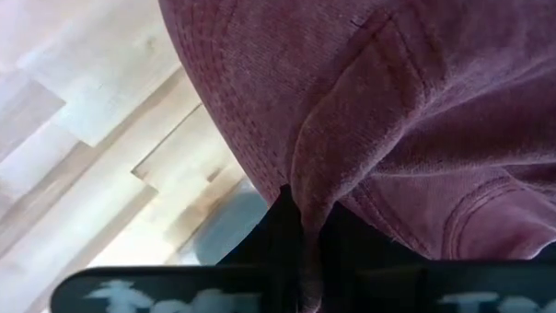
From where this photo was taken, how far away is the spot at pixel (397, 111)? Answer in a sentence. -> The camera is separated from the spot at pixel (397, 111) by 9 centimeters.
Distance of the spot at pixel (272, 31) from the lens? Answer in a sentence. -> From where the picture was taken, the spot at pixel (272, 31) is about 11 centimeters away.
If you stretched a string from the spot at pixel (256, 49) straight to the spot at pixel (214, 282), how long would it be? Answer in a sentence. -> The 3D distance between the spot at pixel (256, 49) and the spot at pixel (214, 282) comes to 9 centimeters.
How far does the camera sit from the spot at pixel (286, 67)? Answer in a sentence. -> The spot at pixel (286, 67) lies at roughly 11 centimeters from the camera.
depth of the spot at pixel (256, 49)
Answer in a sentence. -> The distance from the camera to the spot at pixel (256, 49) is 11 centimeters.
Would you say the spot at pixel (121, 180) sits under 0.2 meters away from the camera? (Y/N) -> N
